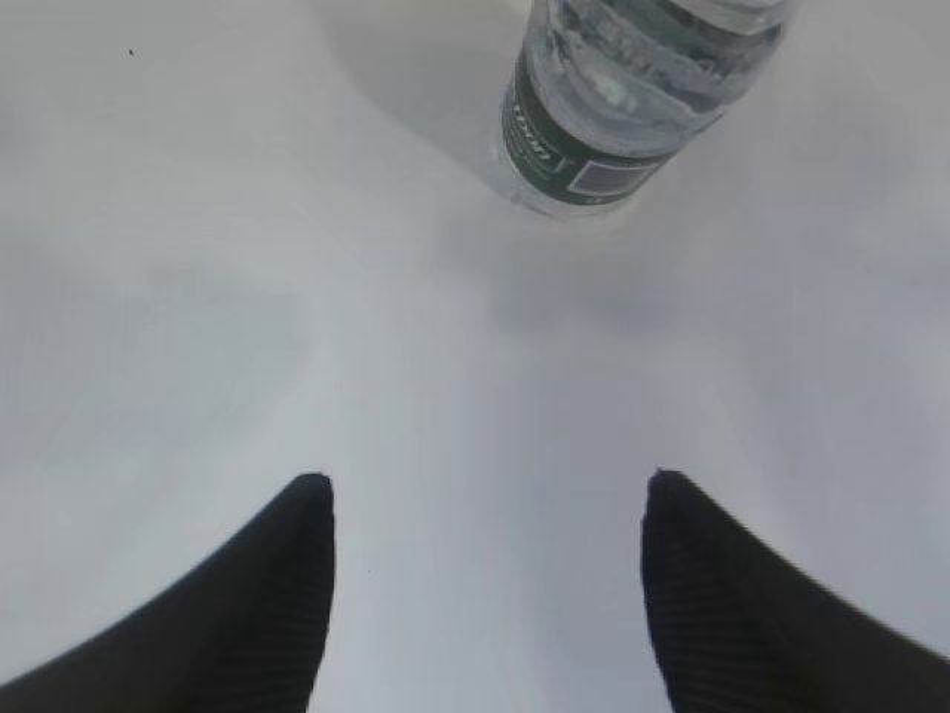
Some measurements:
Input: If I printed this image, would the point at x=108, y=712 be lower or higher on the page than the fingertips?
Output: lower
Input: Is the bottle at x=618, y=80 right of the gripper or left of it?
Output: right
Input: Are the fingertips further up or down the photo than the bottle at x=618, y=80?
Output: down
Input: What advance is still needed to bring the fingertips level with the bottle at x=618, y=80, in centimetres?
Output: 7.5
